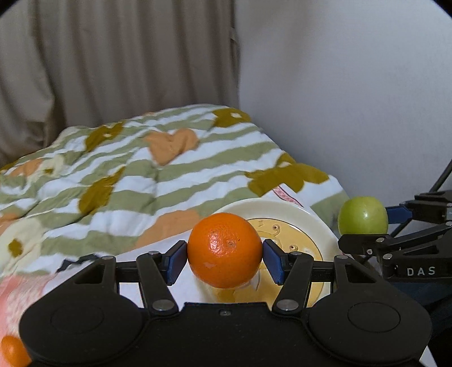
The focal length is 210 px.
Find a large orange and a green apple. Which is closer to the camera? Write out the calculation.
Large orange: at (225, 246), depth: about 12.8 cm
Green apple: at (361, 214), depth: about 16.2 cm
Depths: 12.8 < 16.2
Closer to the camera: large orange
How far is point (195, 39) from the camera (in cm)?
99.3
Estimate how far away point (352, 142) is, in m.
0.639
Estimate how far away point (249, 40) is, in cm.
90.3
